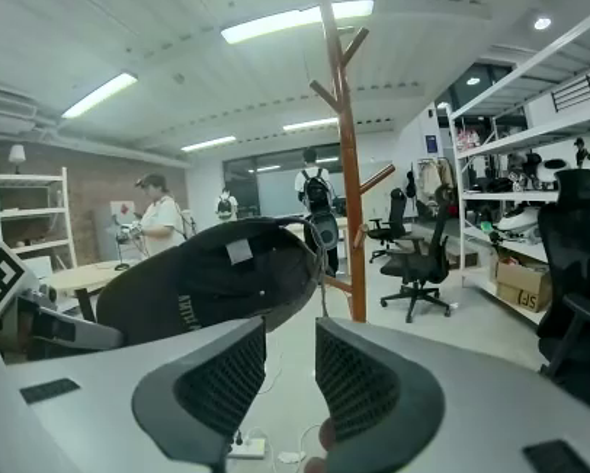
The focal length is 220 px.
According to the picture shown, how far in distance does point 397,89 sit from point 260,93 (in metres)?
2.30

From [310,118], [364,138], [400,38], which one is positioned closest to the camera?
[400,38]

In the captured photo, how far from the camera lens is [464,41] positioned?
5.414ft

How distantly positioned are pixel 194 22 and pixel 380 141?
4.57 metres

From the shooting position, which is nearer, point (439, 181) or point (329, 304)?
point (329, 304)

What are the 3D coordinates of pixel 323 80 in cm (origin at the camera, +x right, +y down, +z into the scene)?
(43.0, -226.3, 272.5)

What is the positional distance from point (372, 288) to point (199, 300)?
2568 mm

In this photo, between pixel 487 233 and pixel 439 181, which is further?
pixel 439 181

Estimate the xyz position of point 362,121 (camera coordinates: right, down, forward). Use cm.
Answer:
(159.6, -264.6, 456.2)

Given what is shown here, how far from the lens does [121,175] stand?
3560 mm

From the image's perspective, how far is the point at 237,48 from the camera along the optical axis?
183.1 centimetres

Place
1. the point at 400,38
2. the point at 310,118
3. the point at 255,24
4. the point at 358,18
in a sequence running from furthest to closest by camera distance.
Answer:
the point at 310,118
the point at 400,38
the point at 358,18
the point at 255,24

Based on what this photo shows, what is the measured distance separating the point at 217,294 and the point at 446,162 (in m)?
5.81

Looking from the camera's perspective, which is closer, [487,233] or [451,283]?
[487,233]

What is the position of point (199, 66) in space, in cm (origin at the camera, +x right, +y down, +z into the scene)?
(-112.6, -198.4, 200.2)

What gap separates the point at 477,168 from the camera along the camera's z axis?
4.69 metres

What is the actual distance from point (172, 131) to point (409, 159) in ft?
17.40

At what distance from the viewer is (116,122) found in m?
2.81

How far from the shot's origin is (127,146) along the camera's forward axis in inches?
147.38

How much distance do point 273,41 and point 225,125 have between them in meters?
2.12

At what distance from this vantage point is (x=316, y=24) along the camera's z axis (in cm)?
157.7

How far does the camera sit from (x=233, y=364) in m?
0.09

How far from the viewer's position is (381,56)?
213.8 cm
